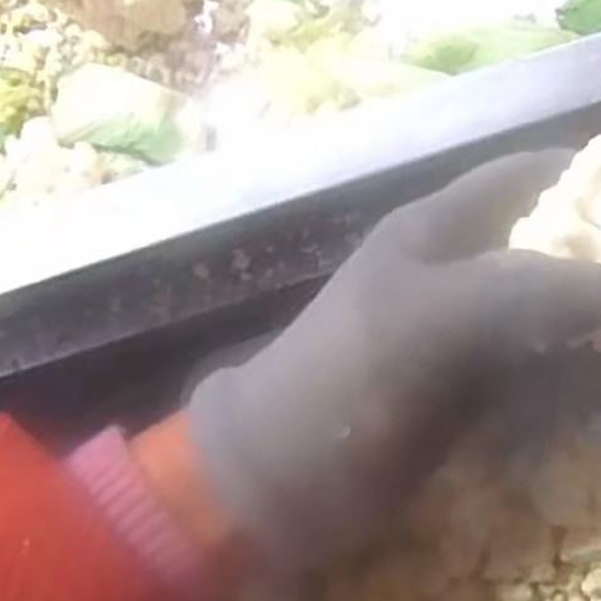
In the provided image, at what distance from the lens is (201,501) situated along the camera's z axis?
0.271m

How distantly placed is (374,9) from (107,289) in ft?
0.575

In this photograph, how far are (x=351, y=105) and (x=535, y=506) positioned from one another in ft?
0.986

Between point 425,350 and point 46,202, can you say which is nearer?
point 425,350

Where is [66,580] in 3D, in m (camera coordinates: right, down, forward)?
(-0.058, 0.071, 0.265)

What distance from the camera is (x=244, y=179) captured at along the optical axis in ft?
1.372

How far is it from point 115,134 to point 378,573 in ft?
1.075

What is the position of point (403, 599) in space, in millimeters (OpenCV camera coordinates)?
(65, 186, 613)

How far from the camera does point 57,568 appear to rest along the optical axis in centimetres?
26.5

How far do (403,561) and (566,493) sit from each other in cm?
11.1

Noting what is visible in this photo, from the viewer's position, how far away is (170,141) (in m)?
0.428

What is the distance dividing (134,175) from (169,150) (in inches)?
0.71

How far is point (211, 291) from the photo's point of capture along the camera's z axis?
423mm

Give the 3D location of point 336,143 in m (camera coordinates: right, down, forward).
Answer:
(0.016, -0.067, 0.418)

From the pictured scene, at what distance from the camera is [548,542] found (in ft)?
1.964

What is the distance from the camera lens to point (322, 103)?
0.428 metres

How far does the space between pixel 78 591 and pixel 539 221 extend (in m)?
0.160

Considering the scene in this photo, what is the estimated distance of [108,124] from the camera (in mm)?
427

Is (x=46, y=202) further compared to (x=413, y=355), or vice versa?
(x=46, y=202)

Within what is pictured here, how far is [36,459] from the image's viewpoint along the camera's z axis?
11.30 inches
